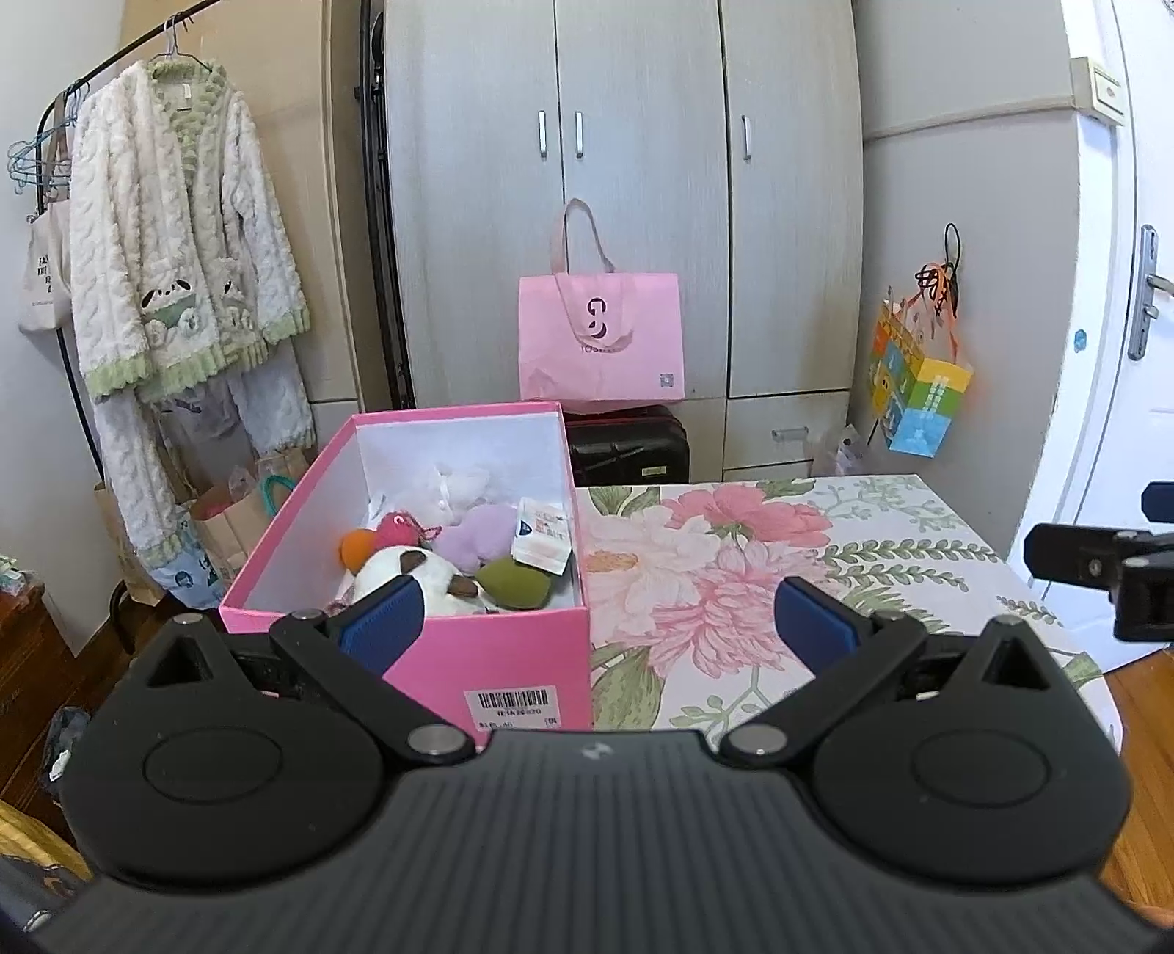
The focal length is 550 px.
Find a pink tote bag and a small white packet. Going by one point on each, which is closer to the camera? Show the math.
Pink tote bag: at (601, 343), depth ≈ 102.4 cm
Small white packet: at (544, 531), depth ≈ 39.8 cm
Comparison: 39.8 < 102.4
Closer: small white packet
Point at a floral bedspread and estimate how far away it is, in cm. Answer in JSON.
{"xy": [682, 568], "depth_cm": 45.2}
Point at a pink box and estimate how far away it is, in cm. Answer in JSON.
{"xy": [291, 571], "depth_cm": 32.9}
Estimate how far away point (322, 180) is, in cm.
100.8
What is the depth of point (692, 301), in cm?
113.0
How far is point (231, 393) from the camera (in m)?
1.06
